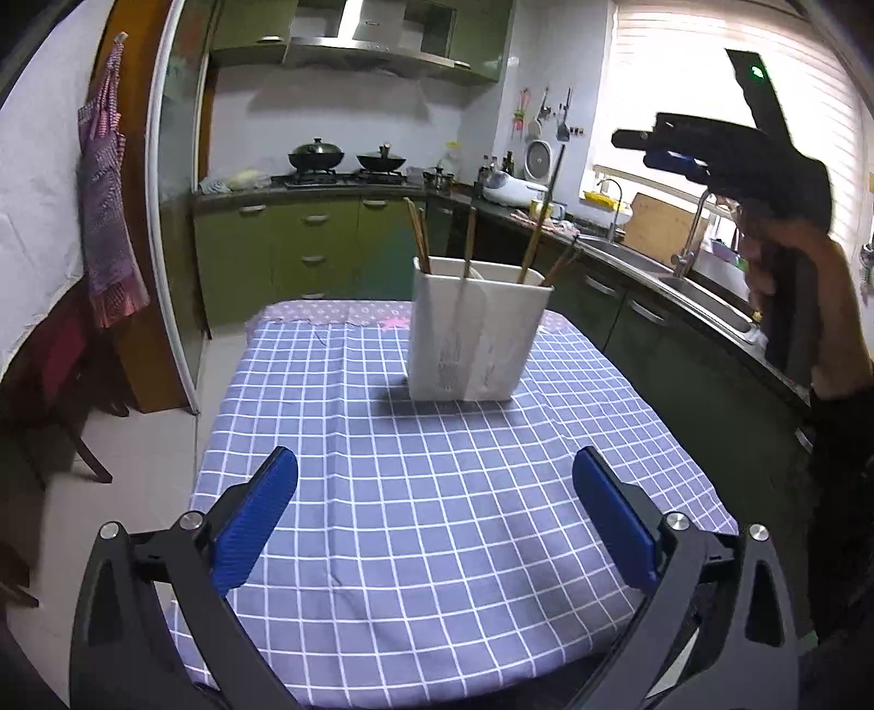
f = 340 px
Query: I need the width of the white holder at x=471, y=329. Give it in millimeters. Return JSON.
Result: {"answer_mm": 139}
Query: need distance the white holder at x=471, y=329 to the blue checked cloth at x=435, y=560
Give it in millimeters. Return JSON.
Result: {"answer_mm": 226}
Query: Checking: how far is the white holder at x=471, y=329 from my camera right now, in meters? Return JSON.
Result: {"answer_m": 0.348}
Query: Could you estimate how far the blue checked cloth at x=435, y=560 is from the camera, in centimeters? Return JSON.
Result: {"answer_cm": 23.7}
